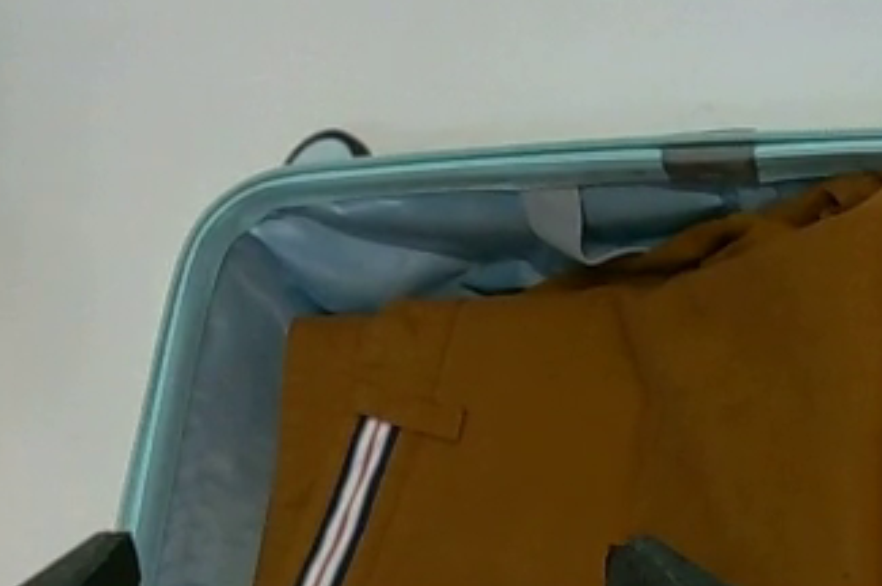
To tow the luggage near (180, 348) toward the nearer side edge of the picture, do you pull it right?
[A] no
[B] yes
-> A
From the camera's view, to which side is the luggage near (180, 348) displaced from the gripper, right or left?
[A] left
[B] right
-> A
